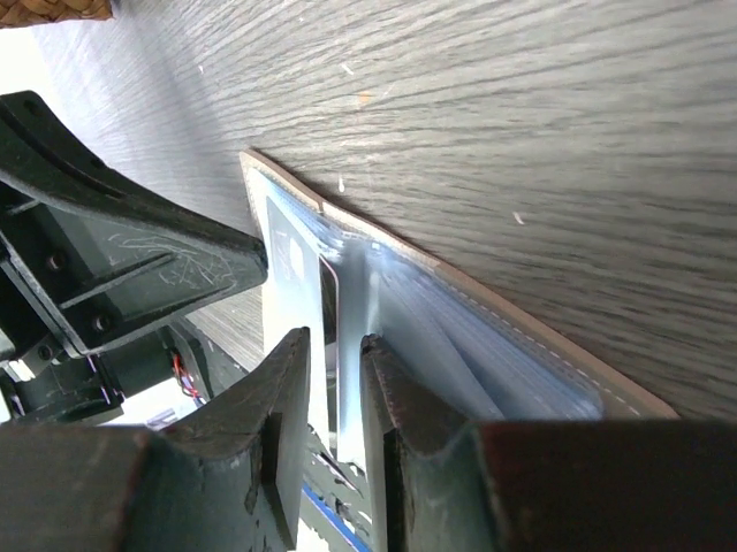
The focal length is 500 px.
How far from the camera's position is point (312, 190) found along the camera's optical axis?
0.512 ft

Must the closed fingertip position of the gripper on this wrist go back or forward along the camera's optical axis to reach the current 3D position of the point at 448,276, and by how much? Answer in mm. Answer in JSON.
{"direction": "back", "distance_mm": 33}

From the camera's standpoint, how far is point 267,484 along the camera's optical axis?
0.225ft

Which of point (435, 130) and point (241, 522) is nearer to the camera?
point (241, 522)

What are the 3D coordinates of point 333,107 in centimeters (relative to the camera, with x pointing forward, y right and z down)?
(13.0, -0.9, -4.4)

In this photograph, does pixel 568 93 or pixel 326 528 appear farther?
pixel 326 528

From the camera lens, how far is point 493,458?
0.033 metres

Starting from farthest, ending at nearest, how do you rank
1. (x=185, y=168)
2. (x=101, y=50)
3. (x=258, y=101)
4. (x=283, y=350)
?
(x=101, y=50), (x=185, y=168), (x=258, y=101), (x=283, y=350)

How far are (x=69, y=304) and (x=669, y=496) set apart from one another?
0.655 ft

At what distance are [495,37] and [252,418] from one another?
75 mm

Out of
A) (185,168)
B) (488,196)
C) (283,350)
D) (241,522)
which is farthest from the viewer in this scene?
(185,168)

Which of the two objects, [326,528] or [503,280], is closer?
[503,280]

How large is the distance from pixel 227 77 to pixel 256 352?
160mm

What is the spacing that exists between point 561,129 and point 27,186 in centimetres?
17.0

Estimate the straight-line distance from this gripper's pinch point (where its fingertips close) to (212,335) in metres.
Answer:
0.237

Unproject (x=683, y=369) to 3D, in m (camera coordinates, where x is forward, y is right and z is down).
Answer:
(0.080, 0.050, 0.015)

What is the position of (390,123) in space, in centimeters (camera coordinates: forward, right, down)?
(11.4, 0.5, -3.5)

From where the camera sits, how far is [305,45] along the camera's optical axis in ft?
0.426

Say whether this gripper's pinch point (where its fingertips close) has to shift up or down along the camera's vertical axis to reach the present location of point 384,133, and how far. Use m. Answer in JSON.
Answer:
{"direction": "up", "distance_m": 0.053}

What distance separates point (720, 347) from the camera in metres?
0.074

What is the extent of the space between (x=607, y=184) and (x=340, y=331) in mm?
103

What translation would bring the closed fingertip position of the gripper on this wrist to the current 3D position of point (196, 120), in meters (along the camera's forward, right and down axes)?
(0.070, -0.066, -0.089)

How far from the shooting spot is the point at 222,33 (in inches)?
6.53

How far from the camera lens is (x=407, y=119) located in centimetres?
11.0

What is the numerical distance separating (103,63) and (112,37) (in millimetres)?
51

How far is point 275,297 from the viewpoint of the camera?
8.11 inches

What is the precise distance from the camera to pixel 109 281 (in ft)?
0.603
